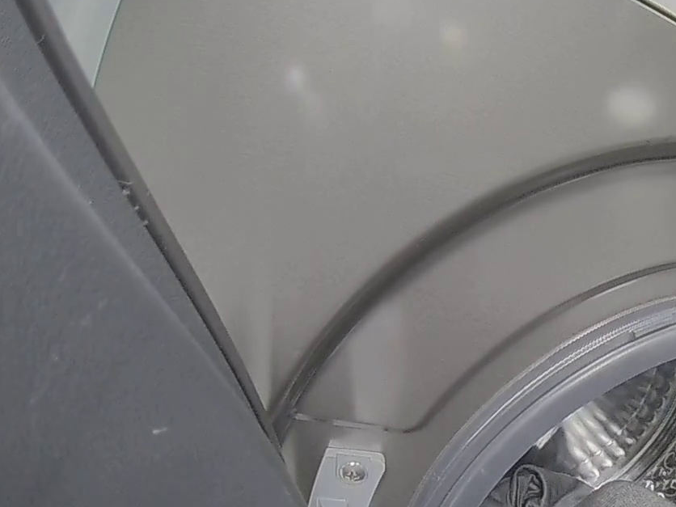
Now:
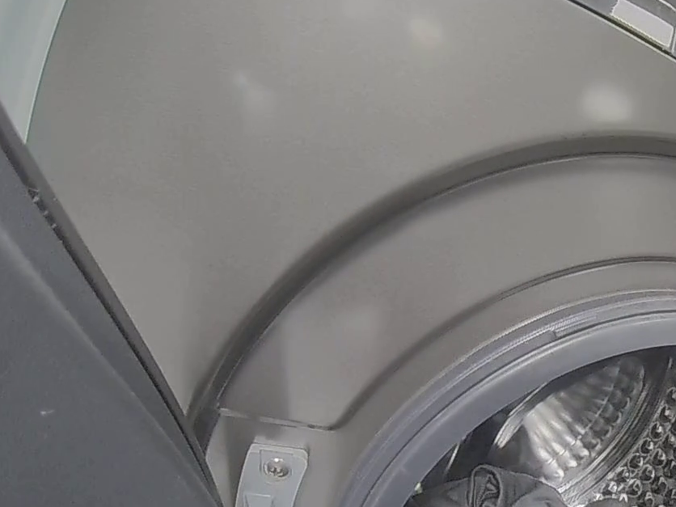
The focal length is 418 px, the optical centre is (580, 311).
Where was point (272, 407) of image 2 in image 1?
[342, 410]
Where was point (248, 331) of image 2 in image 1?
[331, 335]
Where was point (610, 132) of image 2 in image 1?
out of view
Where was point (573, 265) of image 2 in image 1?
[648, 267]
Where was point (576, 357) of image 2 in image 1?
[651, 358]
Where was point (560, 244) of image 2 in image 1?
[637, 247]
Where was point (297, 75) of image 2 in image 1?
[385, 75]
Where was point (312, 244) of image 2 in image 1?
[401, 247]
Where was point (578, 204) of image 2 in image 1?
[654, 208]
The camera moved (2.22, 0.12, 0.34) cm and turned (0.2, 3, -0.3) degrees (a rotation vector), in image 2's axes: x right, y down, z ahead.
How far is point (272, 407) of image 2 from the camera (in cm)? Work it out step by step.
Same point in image 1: (342, 410)
Lens distortion: too large to triangulate
Depth by eye ≈ 12.9 cm
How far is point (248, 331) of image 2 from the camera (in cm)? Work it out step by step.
Same point in image 1: (331, 335)
Lens distortion: too large to triangulate
Depth by eye ≈ 11.5 cm
